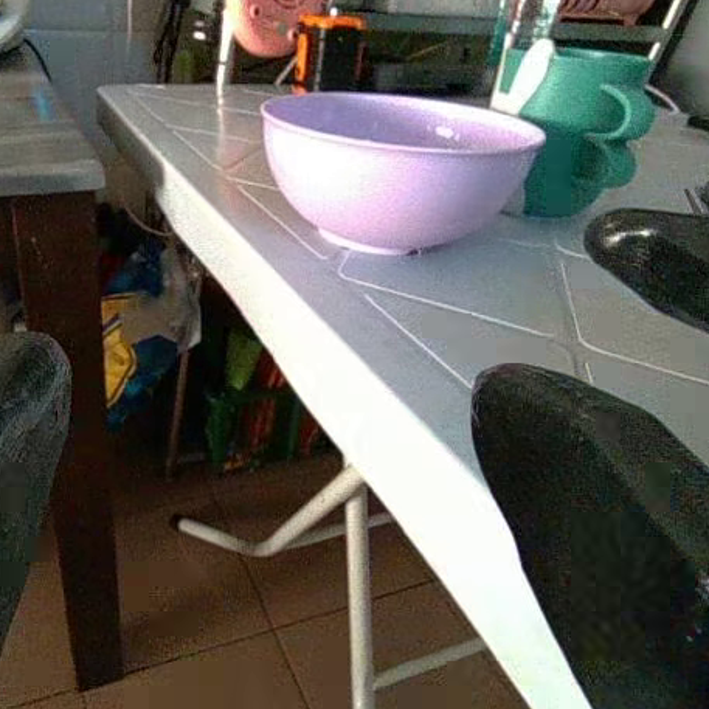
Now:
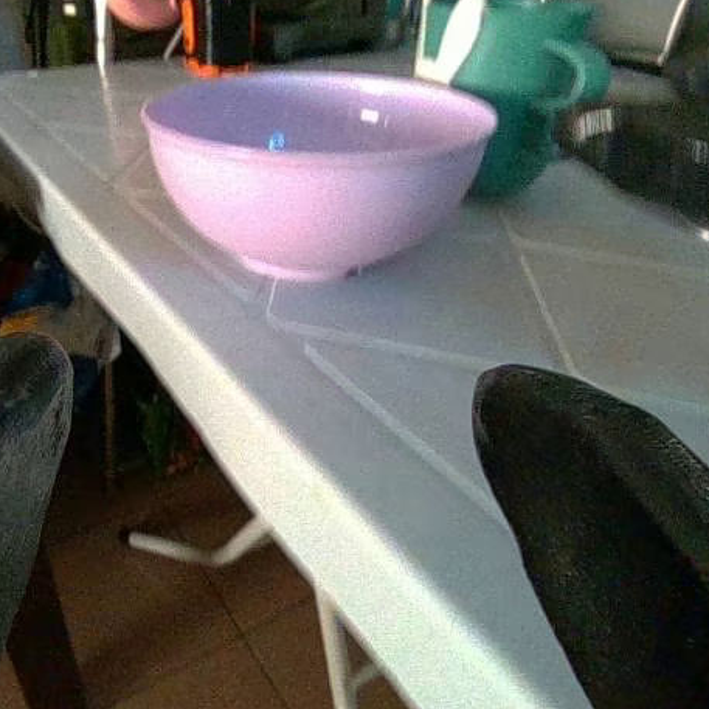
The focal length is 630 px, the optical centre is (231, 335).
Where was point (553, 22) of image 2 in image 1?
[613, 69]
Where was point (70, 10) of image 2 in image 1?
[199, 36]
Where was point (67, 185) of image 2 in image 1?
[186, 170]
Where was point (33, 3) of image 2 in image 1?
[165, 30]
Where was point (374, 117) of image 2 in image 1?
[448, 132]
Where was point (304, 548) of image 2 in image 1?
[344, 431]
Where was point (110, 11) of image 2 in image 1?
[235, 39]
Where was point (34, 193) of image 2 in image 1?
[156, 175]
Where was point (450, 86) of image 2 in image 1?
[518, 116]
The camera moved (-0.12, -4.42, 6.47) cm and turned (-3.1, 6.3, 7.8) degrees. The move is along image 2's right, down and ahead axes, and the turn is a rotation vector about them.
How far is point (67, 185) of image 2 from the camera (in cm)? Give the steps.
In image 1: (186, 170)
Lens distortion: small
Corrected for the turn = (186, 170) rotated by (3.1, -6.3, -7.8) degrees = (89, 143)
Parallax in y = 143 - 185 = -42 px
Pixels from centre = 143 - 335 = -192 px
Depth = (focal length · move down - pixels from centre · move ahead) / parallax = (630 · (-4.42) - (-192) · 6.47) / (-42) = (-2784.6 - (-1242.24)) / (-42) = -1542.36 / (-42) = 36.7 cm
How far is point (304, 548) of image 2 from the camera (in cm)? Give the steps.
In image 1: (344, 431)
Lens distortion: small
Corrected for the turn = (344, 431) rotated by (3.1, -6.3, -7.8) degrees = (283, 384)
Parallax in y = 384 - 548 = -164 px
Pixels from centre = 384 - 335 = 49 px
Depth = (focal length · move down - pixels from centre · move ahead) / parallax = (630 · (-4.42) - 49 · 6.47) / (-164) = (-2784.6 - 317.03) / (-164) = -3101.63 / (-164) = 18.9 cm
